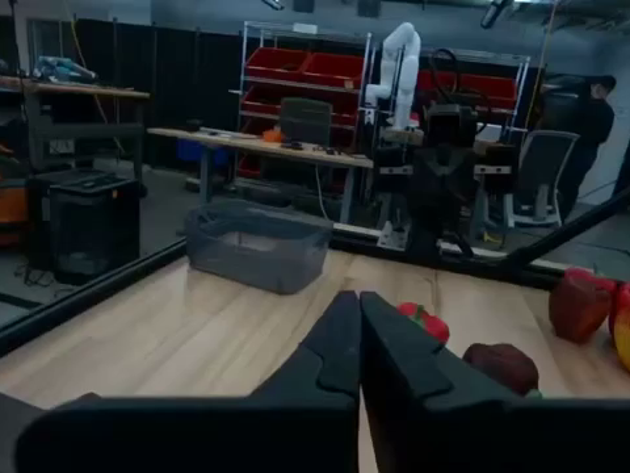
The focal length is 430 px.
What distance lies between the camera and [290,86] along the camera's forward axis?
340.1 cm

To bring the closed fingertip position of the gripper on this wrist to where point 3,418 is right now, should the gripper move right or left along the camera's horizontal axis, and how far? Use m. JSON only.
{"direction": "left", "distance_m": 0.203}

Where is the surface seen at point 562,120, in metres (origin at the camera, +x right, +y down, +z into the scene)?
(2.018, -0.946, 3.392)

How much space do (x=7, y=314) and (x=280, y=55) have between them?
2616 millimetres

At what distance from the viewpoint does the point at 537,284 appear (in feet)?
2.305

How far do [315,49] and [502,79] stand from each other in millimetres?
1642

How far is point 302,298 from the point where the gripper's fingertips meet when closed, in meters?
0.460

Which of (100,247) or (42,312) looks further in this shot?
(100,247)

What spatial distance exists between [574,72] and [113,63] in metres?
4.132

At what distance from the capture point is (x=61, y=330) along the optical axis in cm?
43.3

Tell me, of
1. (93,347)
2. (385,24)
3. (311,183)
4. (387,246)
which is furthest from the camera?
(385,24)

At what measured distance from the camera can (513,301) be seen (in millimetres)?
634

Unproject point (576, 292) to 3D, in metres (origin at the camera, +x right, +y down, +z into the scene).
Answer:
(0.331, 0.070, 0.523)

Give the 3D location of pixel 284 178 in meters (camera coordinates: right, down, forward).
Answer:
(-0.234, -0.449, 3.293)

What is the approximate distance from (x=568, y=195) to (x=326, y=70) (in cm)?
216.6

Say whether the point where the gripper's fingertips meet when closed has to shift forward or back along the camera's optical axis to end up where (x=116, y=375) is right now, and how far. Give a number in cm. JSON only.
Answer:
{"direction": "forward", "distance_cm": 26.9}

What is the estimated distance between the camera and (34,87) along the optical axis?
282.1cm

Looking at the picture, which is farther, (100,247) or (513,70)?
(513,70)

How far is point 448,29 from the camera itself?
12.650 ft

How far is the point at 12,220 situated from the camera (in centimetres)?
242.0

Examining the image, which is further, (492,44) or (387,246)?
(492,44)

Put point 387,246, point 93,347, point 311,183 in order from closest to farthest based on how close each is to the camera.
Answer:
point 93,347
point 387,246
point 311,183

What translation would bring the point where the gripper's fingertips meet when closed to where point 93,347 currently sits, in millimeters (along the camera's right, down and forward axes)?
(-226, 87, 303)

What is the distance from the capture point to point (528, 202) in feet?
10.232

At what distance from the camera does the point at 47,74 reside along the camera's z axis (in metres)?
3.176

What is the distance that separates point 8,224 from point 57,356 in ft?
8.212

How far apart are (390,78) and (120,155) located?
7.502 ft
